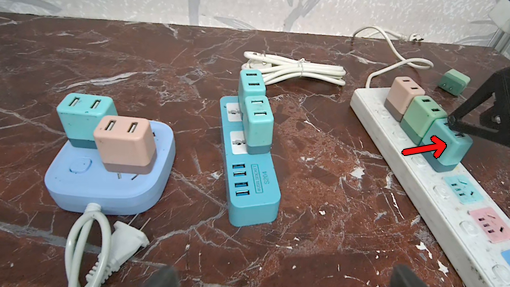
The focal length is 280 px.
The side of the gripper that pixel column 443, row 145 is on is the right.
